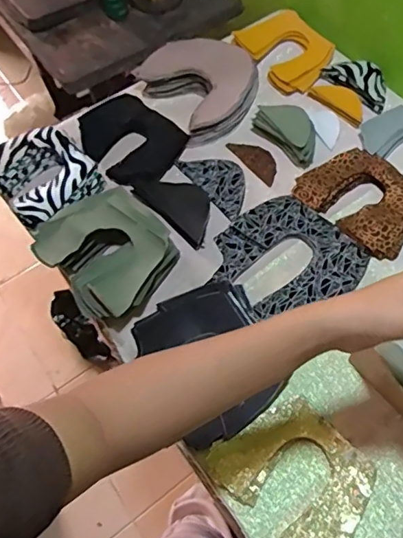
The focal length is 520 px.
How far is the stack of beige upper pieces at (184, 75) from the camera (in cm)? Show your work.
Opposite edges: (161, 47), (233, 129)
Real span ~ 18.3 cm
Span in pixels = sqrt((233 - 161)**2 + (129 - 47)**2) = 109 px
Depth = focal length * real span / span in pixels = 520 * 18.3 / 109 = 87.3 cm
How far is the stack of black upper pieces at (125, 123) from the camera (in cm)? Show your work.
Opposite edges: (86, 111), (163, 176)
Real span ~ 15.9 cm
Span in pixels = sqrt((163 - 86)**2 + (176 - 111)**2) = 101 px
Depth = focal length * real span / span in pixels = 520 * 15.9 / 101 = 81.9 cm
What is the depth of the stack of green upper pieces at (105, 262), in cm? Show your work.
Opposite edges: (64, 208), (144, 304)
Real span ~ 16.8 cm
Span in pixels = sqrt((144 - 64)**2 + (304 - 208)**2) = 125 px
Depth = focal length * real span / span in pixels = 520 * 16.8 / 125 = 69.9 cm
